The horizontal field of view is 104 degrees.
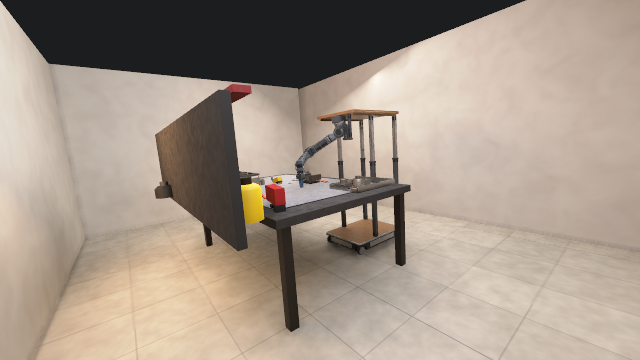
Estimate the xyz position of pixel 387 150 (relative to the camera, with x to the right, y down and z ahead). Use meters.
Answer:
(1.187, -0.519, 4.412)

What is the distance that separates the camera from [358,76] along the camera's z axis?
4.69 meters

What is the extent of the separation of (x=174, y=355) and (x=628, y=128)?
4.09m

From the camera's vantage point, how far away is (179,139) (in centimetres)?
187.6

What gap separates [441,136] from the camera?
11.951 feet

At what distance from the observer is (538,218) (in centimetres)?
290.4

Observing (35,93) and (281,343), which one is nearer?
(281,343)

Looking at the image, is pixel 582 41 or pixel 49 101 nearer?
pixel 582 41

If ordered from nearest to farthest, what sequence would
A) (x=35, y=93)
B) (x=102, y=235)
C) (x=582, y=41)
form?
(x=582, y=41)
(x=35, y=93)
(x=102, y=235)

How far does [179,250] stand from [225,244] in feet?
1.83

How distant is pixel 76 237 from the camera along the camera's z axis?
3381 mm

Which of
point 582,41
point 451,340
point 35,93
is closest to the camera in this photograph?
point 451,340

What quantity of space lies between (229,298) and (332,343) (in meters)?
0.98

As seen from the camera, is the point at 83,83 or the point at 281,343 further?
the point at 83,83

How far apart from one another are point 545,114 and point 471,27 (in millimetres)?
1394

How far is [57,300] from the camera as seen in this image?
2218 mm

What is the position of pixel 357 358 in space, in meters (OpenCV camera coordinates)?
(0.211, 1.002, 1.409)

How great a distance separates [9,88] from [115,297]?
1899 mm

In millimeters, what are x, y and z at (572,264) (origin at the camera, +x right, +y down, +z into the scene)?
(2237, 749, 2223)

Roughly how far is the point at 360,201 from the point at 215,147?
3.674ft

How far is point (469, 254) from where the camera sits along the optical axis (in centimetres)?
254.1

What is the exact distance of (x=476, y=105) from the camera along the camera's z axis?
3.24 m

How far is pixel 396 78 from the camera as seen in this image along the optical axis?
4.08 metres
